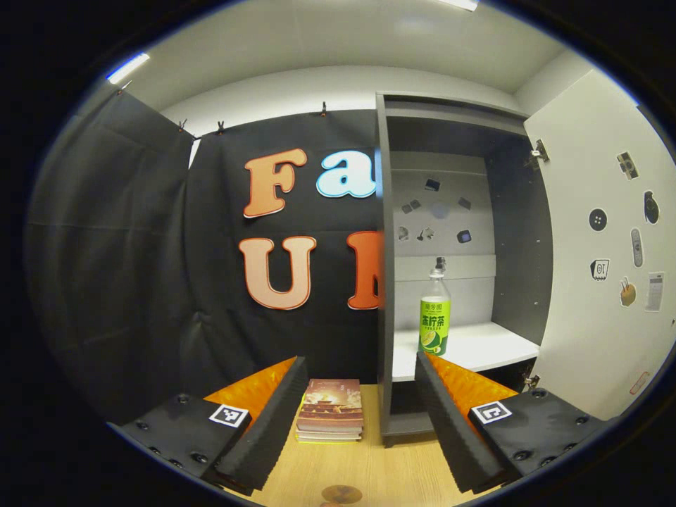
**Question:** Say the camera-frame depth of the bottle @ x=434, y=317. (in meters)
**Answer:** 0.388 m.

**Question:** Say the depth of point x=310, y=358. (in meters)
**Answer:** 0.791 m.

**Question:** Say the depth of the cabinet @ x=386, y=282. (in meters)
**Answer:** 0.339 m.

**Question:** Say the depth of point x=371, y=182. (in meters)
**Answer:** 0.821 m.

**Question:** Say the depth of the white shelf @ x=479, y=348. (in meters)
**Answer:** 0.392 m.

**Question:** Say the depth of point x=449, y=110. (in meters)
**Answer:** 0.353 m.

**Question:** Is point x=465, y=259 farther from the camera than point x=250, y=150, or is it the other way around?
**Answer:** I'd go with point x=250, y=150.

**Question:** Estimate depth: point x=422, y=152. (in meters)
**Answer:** Depth: 0.625 m.

